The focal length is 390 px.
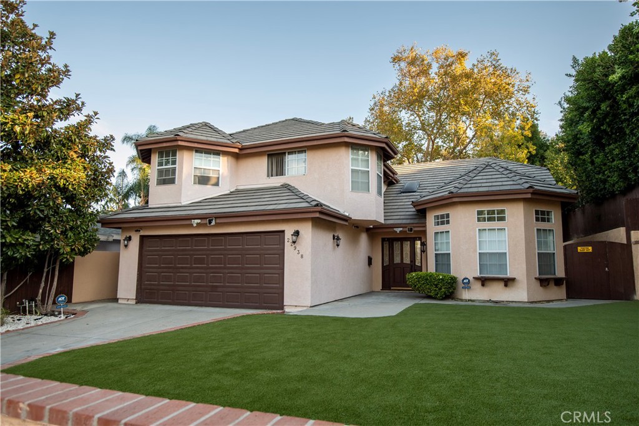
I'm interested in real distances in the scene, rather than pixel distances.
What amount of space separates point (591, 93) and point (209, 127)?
14.1 m

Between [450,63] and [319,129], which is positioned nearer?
[319,129]

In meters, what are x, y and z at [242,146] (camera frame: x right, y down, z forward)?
(-2.78, -2.41, 14.00)

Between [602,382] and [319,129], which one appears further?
[319,129]

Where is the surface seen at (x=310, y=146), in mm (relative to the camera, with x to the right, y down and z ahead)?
(-314, -2297, 13492)

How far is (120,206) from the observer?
29.1m

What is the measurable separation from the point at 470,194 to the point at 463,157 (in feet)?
59.5

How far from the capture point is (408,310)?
9.78 metres

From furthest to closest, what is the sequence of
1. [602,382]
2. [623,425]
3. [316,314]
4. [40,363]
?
1. [316,314]
2. [40,363]
3. [602,382]
4. [623,425]

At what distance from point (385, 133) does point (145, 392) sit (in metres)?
26.9

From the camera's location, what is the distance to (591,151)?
15.1 metres

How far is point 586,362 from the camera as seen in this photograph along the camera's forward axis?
481cm

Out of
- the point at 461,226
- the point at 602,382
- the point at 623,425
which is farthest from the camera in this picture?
the point at 461,226

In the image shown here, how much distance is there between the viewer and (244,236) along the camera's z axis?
11602 mm

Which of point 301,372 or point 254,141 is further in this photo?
point 254,141

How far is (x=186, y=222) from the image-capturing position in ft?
39.5

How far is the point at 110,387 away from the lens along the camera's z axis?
3.95 m

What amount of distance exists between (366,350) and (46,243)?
8.37 m

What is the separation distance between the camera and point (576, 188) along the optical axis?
700 inches

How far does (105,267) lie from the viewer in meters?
14.0

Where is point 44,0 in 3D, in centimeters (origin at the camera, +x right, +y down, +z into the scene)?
(-633, -490, 895)

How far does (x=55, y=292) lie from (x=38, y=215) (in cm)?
419

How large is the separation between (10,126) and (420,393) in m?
9.73
